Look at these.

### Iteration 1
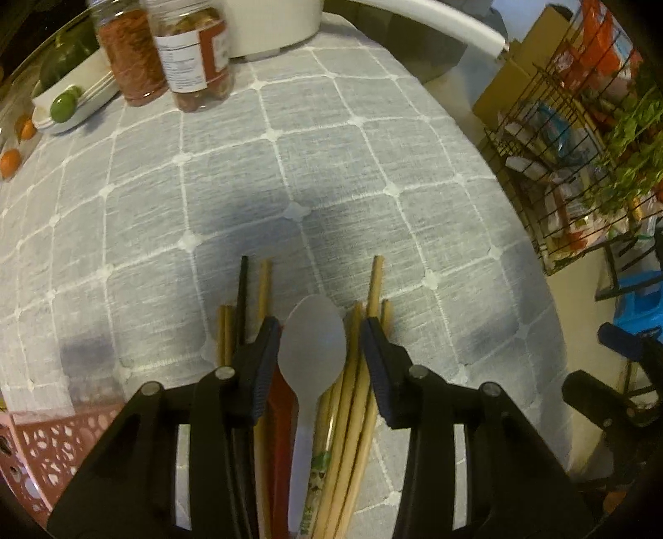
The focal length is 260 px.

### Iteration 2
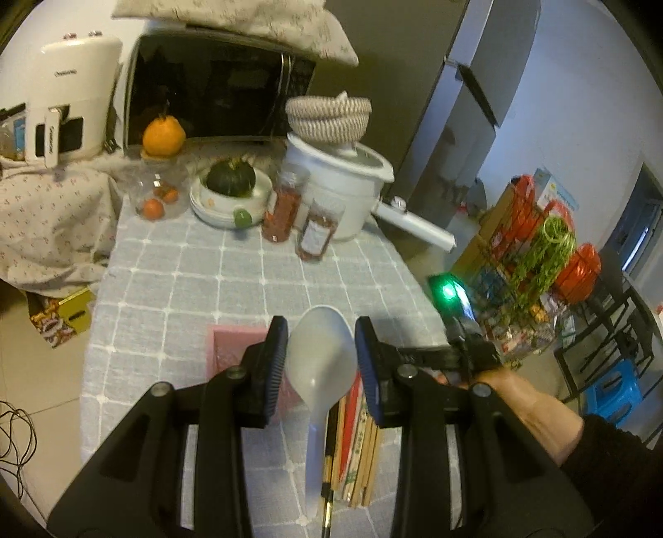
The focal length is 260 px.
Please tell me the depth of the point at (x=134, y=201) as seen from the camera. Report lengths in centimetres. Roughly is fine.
About 40 cm.

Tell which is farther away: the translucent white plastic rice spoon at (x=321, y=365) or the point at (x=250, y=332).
The more distant is the point at (x=250, y=332).

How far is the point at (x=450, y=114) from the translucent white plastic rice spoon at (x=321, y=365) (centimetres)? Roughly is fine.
My estimate is 66 cm.

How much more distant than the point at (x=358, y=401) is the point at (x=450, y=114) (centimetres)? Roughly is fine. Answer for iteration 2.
It's 21 cm farther away.

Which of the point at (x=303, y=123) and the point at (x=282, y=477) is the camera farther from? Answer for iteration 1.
The point at (x=303, y=123).

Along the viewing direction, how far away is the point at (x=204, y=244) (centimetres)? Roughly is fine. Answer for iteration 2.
42 cm from the camera.

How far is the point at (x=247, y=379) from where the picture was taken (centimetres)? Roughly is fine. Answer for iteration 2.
About 7 cm.

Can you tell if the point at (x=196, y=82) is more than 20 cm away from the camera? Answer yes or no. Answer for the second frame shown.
Yes.

